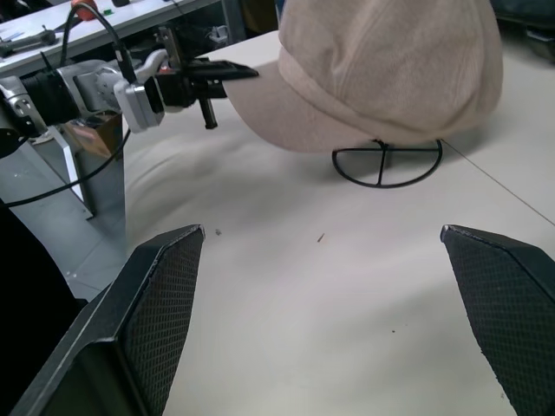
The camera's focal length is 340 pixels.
- In this picture, how far from the camera is the hat stand at pixel 387,162 (inches)?
- 14.9 in
- In this picture, how far from the camera is the point at 301,235 (inches)?
- 13.0 in
- In this picture, how far from the camera is the point at 336,201 (inches)?
- 13.9 in
- In this picture, how far from the camera is the point at 460,16 (inches)?
- 10.1 in
- In this picture, how far from the camera is the point at 462,69 (inches)?
- 10.8 in
- In this picture, how far from the camera is the point at 388,158 (inches)?
- 15.1 in
